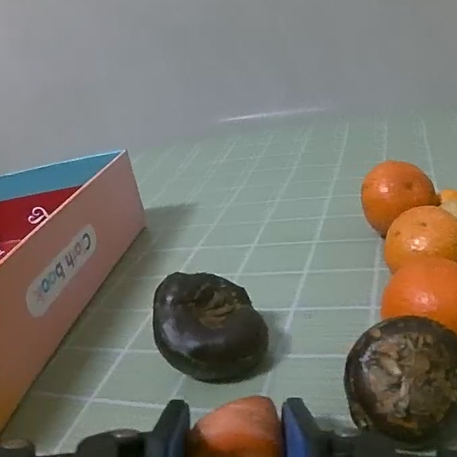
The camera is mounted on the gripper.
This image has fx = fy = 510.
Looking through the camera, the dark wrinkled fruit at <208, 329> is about 8.0 inches away.
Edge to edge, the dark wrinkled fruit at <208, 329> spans 1.9 inches.
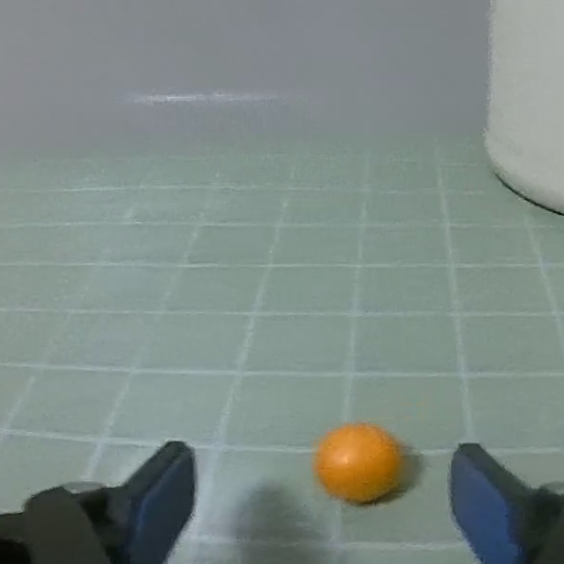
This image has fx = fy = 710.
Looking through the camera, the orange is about 7.0 inches away.
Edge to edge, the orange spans 0.9 inches.
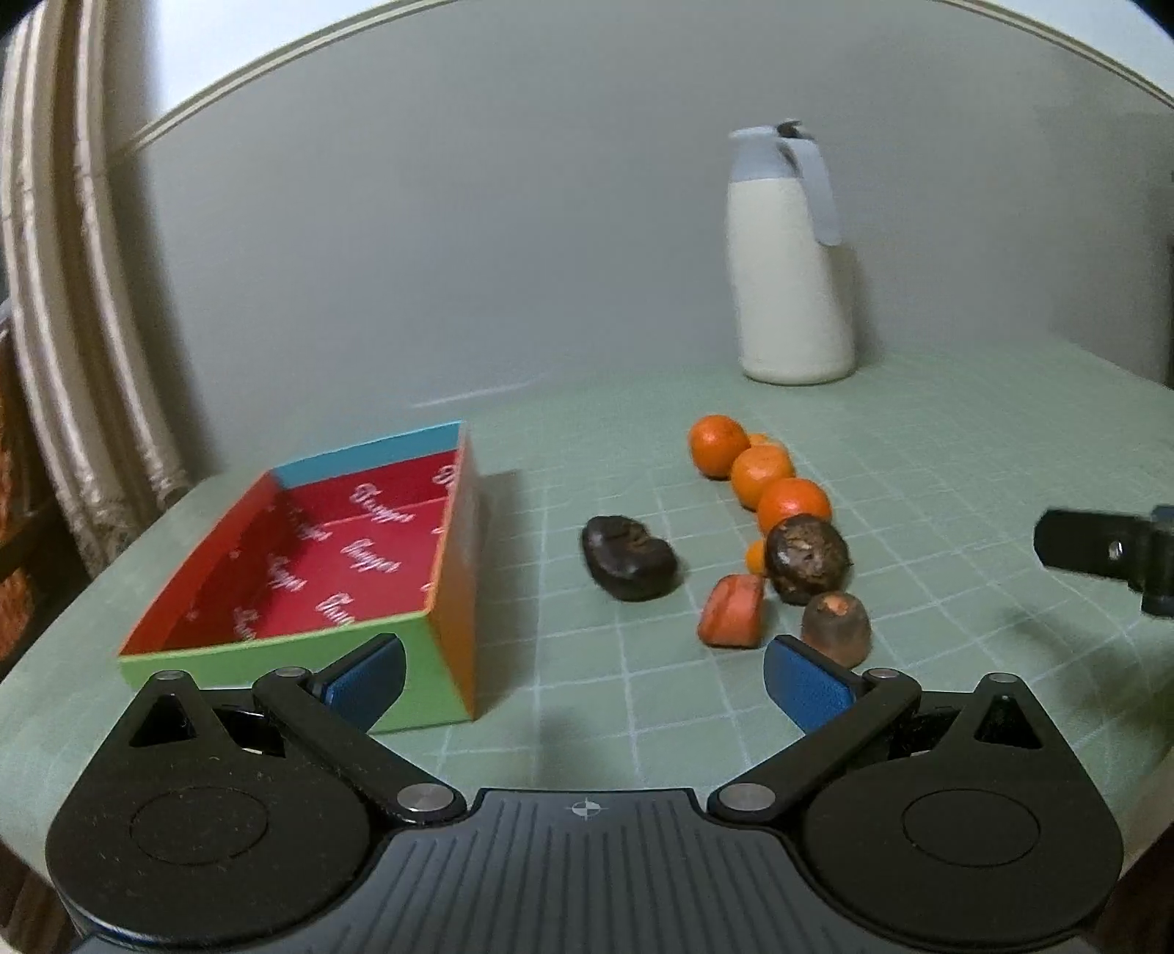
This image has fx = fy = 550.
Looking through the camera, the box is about 14.9 inches away.
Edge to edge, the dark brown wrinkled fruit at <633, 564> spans 2.1 inches.
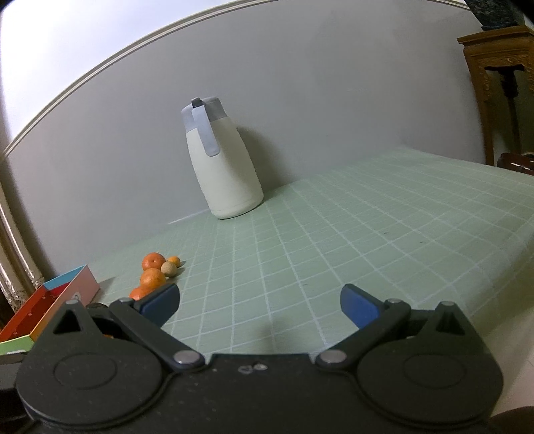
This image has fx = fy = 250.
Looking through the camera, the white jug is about 20.6 inches away.
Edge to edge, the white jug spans 4.9 inches.
